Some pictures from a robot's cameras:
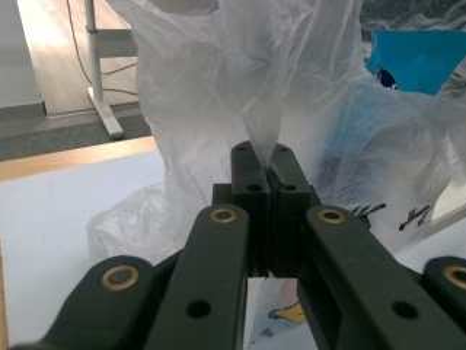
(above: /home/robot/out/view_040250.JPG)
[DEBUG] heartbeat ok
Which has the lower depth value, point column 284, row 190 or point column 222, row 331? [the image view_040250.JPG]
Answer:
Point column 222, row 331
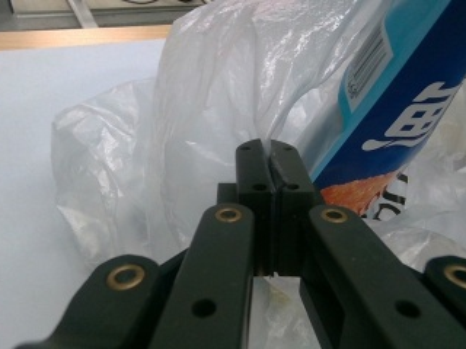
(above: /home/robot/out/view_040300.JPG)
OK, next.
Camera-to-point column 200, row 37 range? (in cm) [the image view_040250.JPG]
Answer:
12.5 centimetres
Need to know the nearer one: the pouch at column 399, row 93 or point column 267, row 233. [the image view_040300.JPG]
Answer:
Point column 267, row 233
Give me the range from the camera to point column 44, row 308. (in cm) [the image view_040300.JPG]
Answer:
18.3 centimetres
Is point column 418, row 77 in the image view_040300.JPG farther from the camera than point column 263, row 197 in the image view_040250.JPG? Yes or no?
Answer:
Yes
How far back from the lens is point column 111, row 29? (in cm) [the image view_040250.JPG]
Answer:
156.2 centimetres
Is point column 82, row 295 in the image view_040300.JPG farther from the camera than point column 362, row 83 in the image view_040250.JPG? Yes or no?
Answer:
No
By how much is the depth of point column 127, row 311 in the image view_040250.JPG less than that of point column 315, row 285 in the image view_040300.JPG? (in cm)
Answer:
2.4 centimetres
